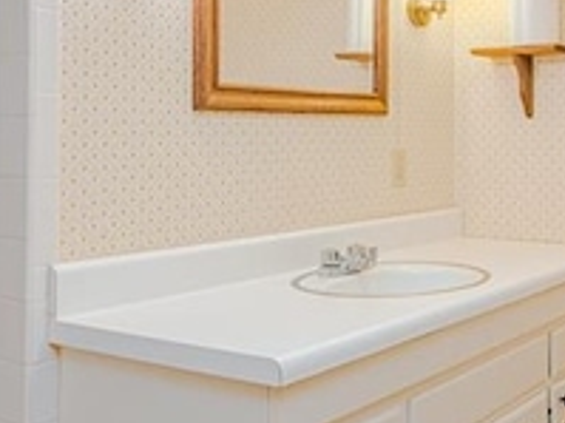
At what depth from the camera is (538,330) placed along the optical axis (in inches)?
85.1

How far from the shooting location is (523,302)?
2.07m

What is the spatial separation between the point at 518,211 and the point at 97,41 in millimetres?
1518

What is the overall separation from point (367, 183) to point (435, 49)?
0.56 metres

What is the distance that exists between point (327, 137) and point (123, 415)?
0.99 metres

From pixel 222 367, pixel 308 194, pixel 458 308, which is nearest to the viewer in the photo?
pixel 222 367

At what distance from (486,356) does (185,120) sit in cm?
87

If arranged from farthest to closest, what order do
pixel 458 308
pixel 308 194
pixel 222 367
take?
1. pixel 308 194
2. pixel 458 308
3. pixel 222 367

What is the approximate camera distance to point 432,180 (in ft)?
9.17

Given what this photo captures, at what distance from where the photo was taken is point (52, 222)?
1.78 metres

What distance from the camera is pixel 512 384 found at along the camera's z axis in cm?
205

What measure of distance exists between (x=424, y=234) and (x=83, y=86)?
4.18 ft

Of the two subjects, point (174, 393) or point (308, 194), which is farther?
point (308, 194)

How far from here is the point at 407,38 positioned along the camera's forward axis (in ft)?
8.72

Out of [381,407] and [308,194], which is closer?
[381,407]

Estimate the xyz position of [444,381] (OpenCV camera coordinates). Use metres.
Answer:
(0.35, 0.35, 1.82)

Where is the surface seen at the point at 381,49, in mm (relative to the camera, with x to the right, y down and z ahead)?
(305, -489, 2540)

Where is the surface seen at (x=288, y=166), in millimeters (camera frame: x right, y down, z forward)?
(26, -124, 2280)

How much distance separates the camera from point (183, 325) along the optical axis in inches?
66.2

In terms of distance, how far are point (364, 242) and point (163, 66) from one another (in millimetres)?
829

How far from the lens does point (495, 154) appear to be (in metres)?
2.79

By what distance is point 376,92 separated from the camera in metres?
2.53
